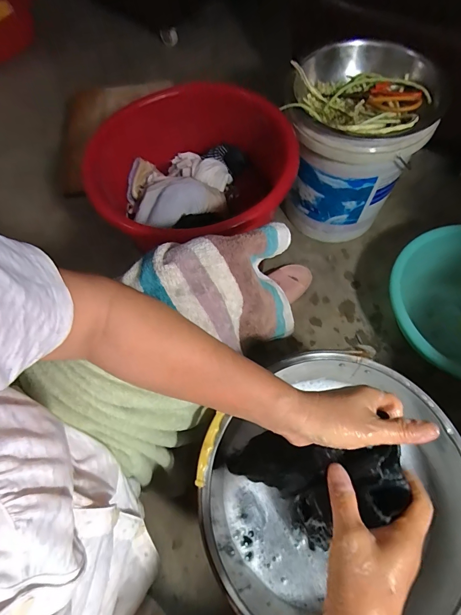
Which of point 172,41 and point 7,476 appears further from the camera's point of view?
point 172,41

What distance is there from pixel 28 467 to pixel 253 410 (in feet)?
0.575

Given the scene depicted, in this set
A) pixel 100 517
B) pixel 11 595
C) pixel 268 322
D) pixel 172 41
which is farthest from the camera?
pixel 172 41

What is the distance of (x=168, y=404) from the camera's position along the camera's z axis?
15.41 inches

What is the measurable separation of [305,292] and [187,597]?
0.654 meters

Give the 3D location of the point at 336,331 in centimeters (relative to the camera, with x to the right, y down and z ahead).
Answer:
(25.3, 5.7, 79.9)

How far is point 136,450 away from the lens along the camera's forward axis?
40.7 centimetres

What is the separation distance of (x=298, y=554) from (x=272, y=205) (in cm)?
49.5

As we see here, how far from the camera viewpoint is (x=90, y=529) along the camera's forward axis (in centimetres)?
27.7

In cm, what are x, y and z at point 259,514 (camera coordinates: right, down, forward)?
(4.0, 29.1, 47.1)

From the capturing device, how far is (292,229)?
2.955 feet

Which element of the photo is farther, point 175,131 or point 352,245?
point 352,245

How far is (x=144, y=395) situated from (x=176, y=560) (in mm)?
432

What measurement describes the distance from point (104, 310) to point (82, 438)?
0.521 feet

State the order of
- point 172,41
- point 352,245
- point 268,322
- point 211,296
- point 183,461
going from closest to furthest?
point 211,296, point 268,322, point 183,461, point 352,245, point 172,41

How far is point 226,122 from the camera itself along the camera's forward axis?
625 millimetres

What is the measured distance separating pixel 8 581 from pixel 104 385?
0.176 metres

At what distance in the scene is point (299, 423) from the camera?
288mm

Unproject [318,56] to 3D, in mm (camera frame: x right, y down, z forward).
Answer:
(183, -518, 693)

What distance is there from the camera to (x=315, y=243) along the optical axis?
895mm

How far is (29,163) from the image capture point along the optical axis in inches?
49.49

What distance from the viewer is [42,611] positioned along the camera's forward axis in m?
0.214
